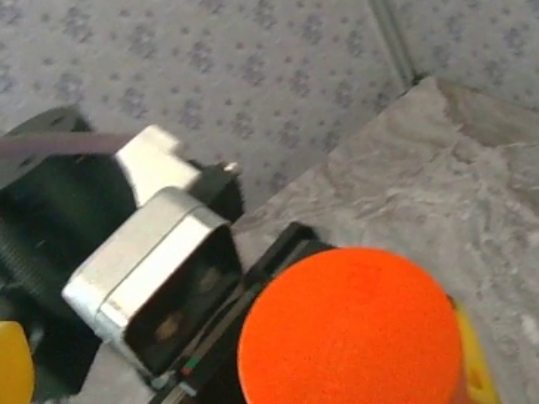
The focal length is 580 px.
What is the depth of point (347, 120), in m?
1.001
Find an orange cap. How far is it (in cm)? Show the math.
Position in the image: (353, 381)
Edge pixels: (239, 364), (461, 364)
Span in the image = 461 - 239 = 222 px
Actual span: about 4.7 cm
Depth = focal length * actual span / span in the image = 580 * 4.7 / 222 = 12.3 cm
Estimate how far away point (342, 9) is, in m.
0.931
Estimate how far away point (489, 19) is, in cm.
76.9
